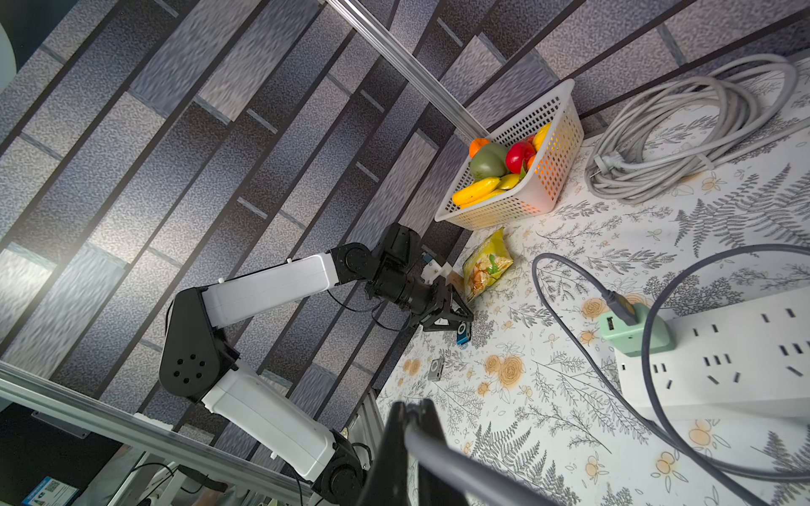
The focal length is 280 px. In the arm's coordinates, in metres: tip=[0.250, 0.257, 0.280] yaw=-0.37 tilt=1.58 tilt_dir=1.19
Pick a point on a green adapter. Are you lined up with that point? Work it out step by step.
Green adapter: at (622, 334)
Spot straight below the gripper: below the image
Offset right in the image ≈ 0.056 m
Offset up in the image ≈ 0.140 m
Image right, in the arm's axes = (cos(yaw), sin(yaw)) = (cos(-0.37), sin(-0.37)) = (0.932, -0.362)
Image up, in the arm's axes = (-sin(yaw), cos(yaw)) = (0.362, 0.932)
Move = offset right × image right + offset up × image up = 0.056 × (0.932, -0.362) + 0.140 × (0.362, 0.932) = (0.103, 0.110) m
Goal = tip + move = (0.250, 0.257) + (0.103, 0.110) = (0.353, 0.367) m
Distance to move = √(0.103² + 0.110²) = 0.151 m
Lined up (within 0.02 m)? 0.151 ≥ 0.02, so no
